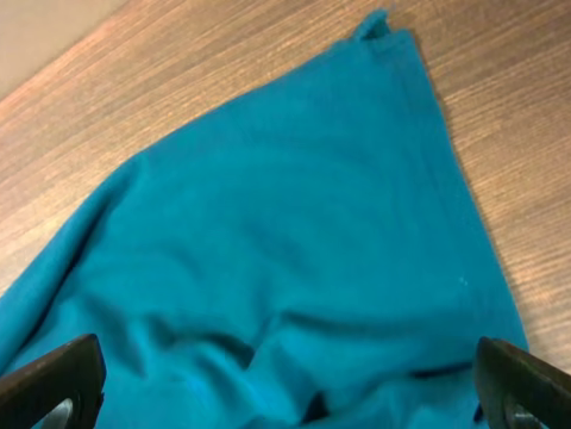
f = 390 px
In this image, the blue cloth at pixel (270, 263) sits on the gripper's left.
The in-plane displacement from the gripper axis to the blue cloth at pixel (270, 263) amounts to 2.0 cm left and 7.5 cm down.
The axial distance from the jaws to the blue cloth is 16.2 cm.
